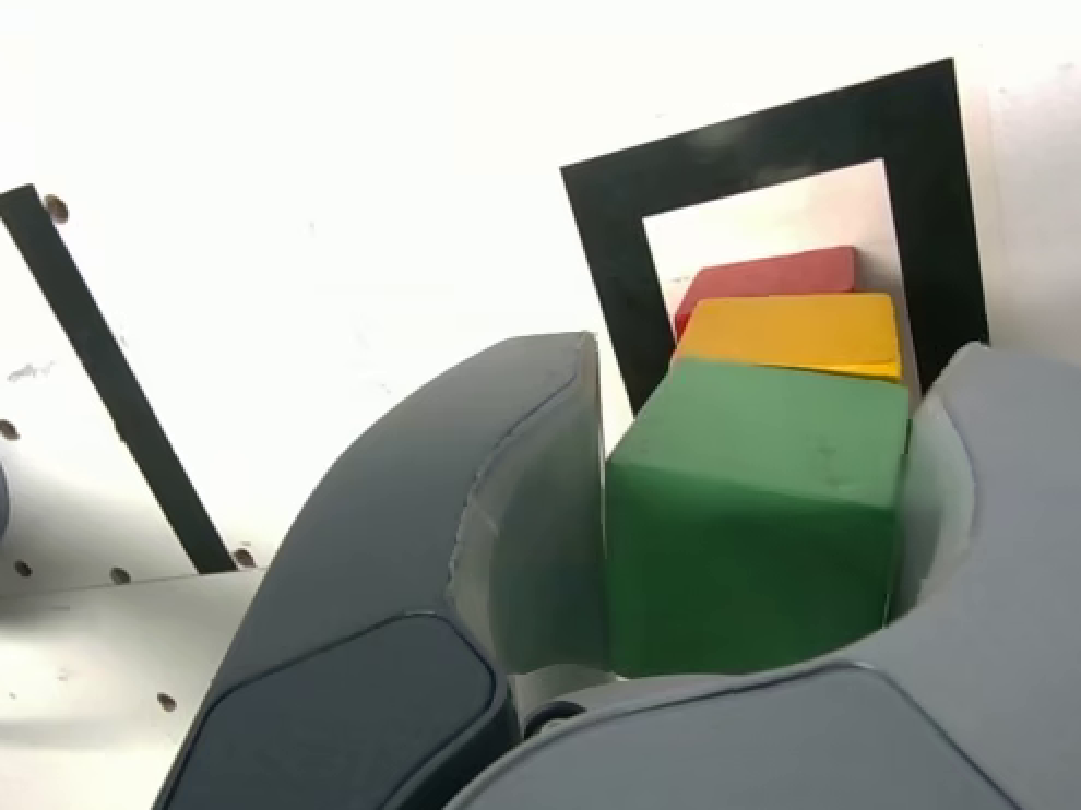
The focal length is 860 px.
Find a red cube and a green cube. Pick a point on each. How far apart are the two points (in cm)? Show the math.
Red cube: at (767, 280), depth ≈ 21.1 cm
Green cube: at (758, 516), depth ≈ 10.9 cm
Gap in the image plane ≈ 5.2 cm
Depth gap = 21.1 - 10.9 = 10.2 cm
Straight-line distance = √(gap in the image plane² + depth gap²) = √(5.2² + 10.2²) = 11.4 cm
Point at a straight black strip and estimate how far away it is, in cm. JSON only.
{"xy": [101, 365], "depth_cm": 29.7}
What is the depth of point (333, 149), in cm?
24.0
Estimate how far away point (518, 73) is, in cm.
21.8
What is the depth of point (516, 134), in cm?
22.5
